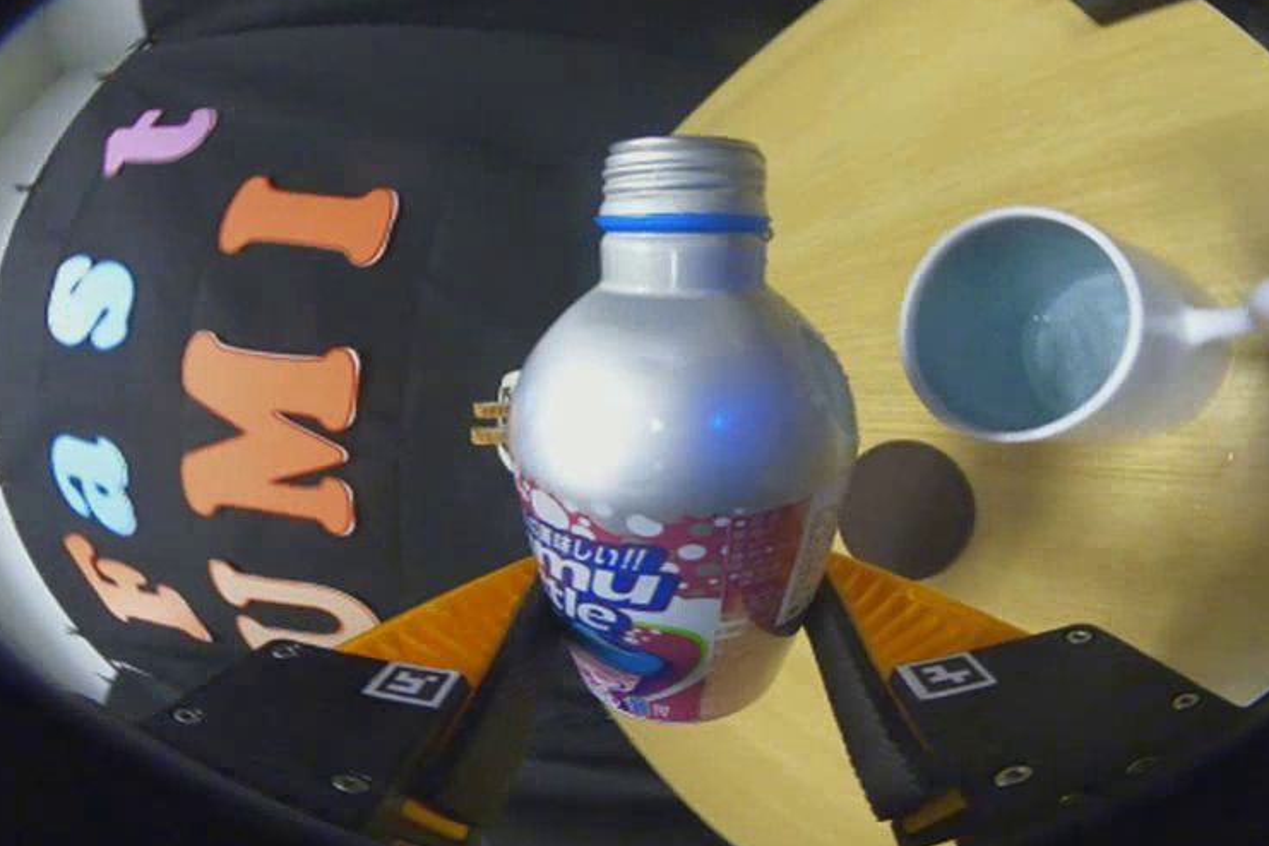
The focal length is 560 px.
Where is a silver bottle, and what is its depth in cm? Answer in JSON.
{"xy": [680, 399], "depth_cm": 8.3}
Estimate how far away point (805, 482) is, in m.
0.09
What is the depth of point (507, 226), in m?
0.69
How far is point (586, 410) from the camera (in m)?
0.09
